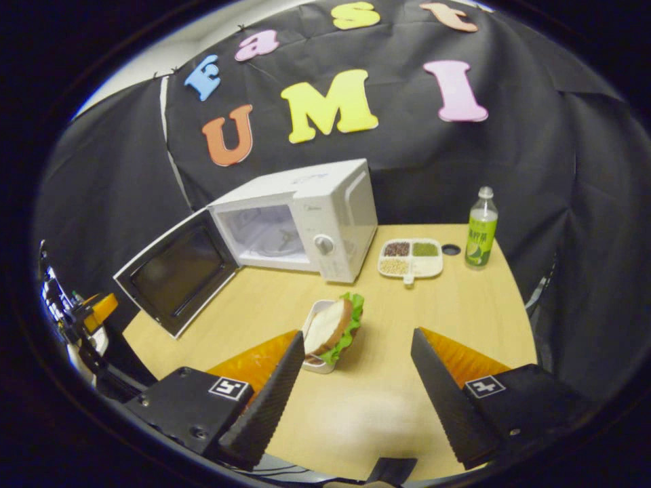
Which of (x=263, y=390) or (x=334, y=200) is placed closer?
(x=263, y=390)

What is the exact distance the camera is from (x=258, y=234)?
728 mm

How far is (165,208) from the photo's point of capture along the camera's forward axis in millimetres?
1043

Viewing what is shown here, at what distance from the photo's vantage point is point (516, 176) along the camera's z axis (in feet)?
1.594

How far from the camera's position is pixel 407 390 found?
234 millimetres

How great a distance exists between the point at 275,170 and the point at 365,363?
2.817 ft

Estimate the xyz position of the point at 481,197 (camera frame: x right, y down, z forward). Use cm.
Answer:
(30.2, -10.7, 33.8)

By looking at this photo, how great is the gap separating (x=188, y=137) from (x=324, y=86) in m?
0.841

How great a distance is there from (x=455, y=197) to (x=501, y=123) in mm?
364

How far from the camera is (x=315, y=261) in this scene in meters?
0.509

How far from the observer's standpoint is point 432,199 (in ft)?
2.270

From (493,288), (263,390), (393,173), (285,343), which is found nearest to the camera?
(263,390)

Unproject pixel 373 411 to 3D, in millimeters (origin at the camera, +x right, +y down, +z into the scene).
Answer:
(59, 271, 217)

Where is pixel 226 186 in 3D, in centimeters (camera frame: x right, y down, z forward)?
(-52.0, -33.6, 102.0)

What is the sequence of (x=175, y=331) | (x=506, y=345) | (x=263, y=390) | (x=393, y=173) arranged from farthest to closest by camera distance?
(x=393, y=173), (x=175, y=331), (x=506, y=345), (x=263, y=390)

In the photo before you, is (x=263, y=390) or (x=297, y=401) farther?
(x=297, y=401)

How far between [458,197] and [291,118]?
710mm

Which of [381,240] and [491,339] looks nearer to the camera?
[491,339]

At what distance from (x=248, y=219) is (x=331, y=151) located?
16.13 inches

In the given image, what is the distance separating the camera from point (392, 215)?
2.607 ft

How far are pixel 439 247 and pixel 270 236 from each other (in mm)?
506

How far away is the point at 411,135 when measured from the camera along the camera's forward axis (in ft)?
1.968

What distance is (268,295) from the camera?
538 millimetres
